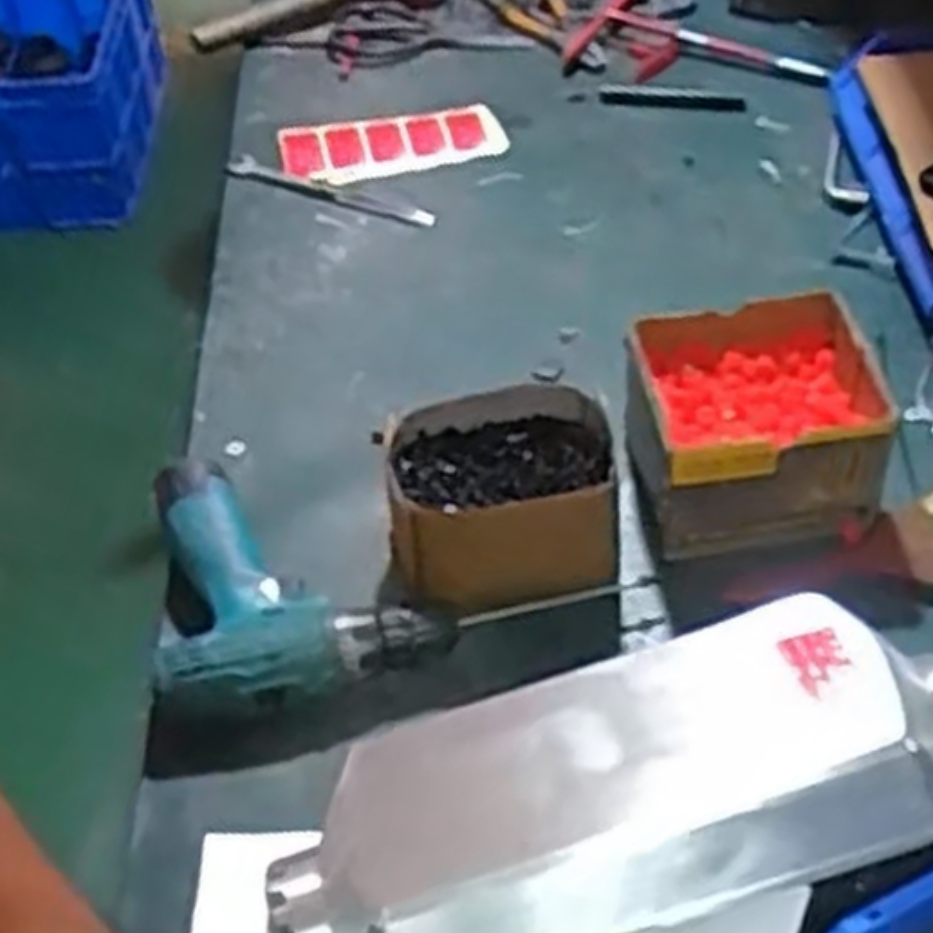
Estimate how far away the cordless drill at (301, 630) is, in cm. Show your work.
Endpoints: (162, 637), (453, 636)
True size: about 18.7 cm
Apparent size = sqrt((453 - 162)^2 + (637 - 636)^2) = 291 px
Focal length: about 1420 px
Depth = focal length * true size / apparent size = 1420 * 18.7 / 291 = 91.3 cm
